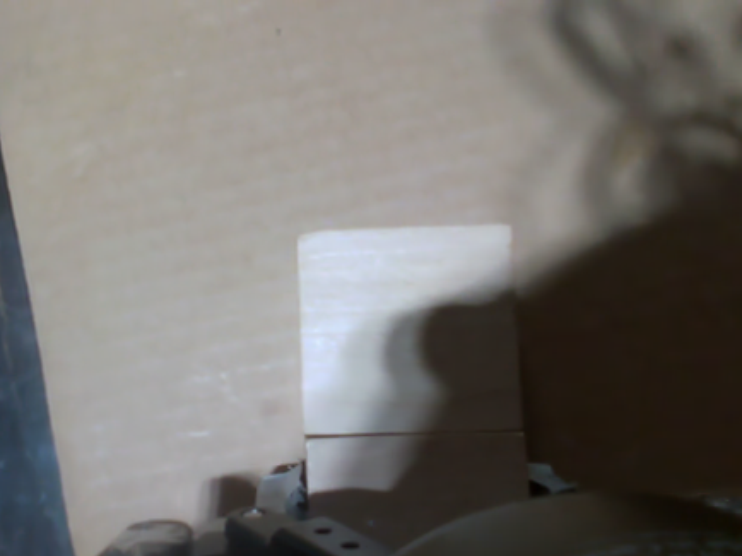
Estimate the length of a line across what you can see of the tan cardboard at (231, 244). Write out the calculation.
Real size ~ 15.3 cm
Opposite edges: (30, 281), (529, 191)
Size in the image = sqrt((529 - 30)**2 + (281 - 191)**2) = 507 px
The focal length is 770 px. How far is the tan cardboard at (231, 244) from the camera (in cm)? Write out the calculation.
Distance = focal length * real size / size in the image = 770 * 15.3 / 507 = 23.2 cm
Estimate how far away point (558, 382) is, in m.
0.22
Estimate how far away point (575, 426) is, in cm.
22.2
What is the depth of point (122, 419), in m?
0.23
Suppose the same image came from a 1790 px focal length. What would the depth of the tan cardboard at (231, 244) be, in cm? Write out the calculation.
Distance = focal length * real size / size in the image = 1790 * 15.3 / 507 = 54.0 cm
